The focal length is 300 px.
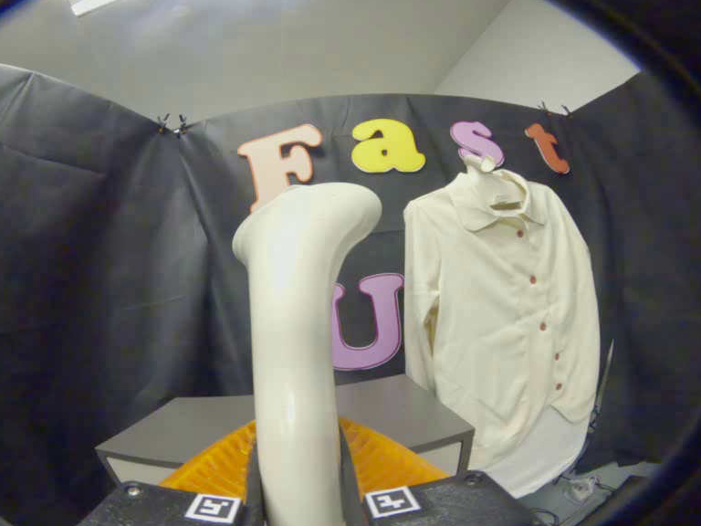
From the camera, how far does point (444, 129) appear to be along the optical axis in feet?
3.17

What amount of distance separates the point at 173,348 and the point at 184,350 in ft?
0.09

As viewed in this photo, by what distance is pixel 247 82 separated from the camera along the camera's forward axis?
1.70 meters

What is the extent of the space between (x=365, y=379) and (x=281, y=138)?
0.90 metres

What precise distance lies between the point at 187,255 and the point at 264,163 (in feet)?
1.33

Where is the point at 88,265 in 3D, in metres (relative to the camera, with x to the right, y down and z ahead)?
(-0.519, -0.012, 0.434)

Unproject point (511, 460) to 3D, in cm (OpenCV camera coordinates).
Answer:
(35.1, 42.7, 40.2)

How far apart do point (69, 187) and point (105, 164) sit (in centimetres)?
15.6

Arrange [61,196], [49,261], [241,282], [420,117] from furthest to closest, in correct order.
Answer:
[420,117] → [241,282] → [61,196] → [49,261]

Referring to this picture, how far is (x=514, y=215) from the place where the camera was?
51.4 centimetres

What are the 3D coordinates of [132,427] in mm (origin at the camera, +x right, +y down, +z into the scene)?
(-339, 298, 311)

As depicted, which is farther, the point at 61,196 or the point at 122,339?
the point at 122,339

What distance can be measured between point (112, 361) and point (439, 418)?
598 mm

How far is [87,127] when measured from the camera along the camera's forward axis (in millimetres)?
417

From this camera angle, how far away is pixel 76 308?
0.38 meters

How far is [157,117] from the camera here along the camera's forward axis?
75.6 cm

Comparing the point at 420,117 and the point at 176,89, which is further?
the point at 176,89

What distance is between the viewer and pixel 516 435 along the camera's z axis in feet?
1.35

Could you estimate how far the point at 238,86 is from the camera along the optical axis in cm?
167.1

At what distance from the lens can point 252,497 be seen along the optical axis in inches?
2.44

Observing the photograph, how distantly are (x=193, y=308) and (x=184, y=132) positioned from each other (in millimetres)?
756

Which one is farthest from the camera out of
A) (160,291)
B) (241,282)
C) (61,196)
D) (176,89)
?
(176,89)

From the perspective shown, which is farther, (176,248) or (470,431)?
(176,248)
